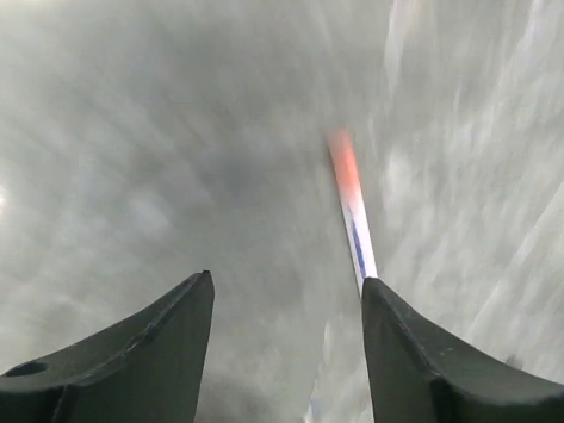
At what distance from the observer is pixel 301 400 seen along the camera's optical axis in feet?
0.962

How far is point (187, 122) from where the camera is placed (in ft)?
0.685

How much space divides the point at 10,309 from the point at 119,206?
0.065m

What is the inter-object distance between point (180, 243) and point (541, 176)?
0.802 feet

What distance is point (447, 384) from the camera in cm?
6.4

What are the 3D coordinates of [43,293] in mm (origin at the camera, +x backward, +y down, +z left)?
(-209, 37, 105)

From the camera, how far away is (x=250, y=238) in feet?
0.787

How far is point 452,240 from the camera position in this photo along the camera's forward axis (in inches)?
11.67

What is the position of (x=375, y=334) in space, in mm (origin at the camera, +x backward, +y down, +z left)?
(-120, 32, -24)

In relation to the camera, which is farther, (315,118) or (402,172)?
(402,172)

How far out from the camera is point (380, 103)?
243 mm

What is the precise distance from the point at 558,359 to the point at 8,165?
1.454ft

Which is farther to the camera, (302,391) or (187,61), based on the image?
(302,391)

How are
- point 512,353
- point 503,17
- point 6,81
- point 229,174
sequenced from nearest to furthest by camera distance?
point 6,81 < point 229,174 < point 503,17 < point 512,353

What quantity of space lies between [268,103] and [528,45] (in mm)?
165

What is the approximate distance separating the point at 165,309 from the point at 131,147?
0.113 m

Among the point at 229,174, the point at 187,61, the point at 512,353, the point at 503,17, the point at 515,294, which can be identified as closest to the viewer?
the point at 187,61

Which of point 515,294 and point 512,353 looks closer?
point 515,294

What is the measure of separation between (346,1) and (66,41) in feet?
0.398

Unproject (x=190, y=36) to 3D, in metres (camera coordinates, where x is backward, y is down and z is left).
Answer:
(-0.197, -0.072, 0.038)

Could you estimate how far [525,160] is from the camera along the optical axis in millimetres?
298

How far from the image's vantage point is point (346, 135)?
24.1 cm

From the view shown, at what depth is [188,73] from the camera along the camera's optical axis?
20.2cm
